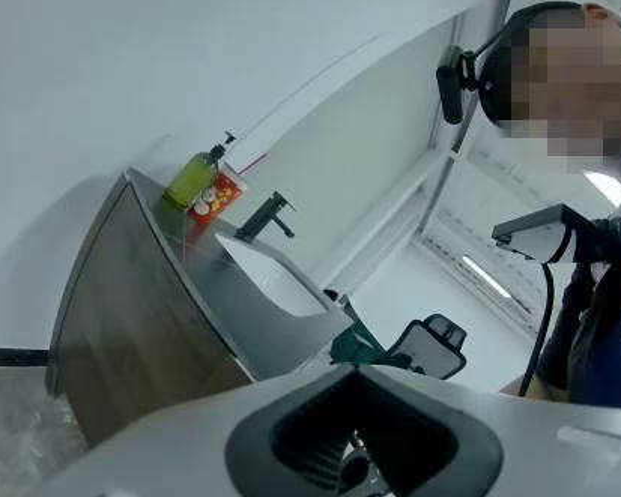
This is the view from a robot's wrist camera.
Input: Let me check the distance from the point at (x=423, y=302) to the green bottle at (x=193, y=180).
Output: 4.62m
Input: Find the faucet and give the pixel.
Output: (x=269, y=216)
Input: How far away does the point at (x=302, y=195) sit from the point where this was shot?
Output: 1.23m
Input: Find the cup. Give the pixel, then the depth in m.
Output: Not in the image
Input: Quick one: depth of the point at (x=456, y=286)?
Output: 3.98m
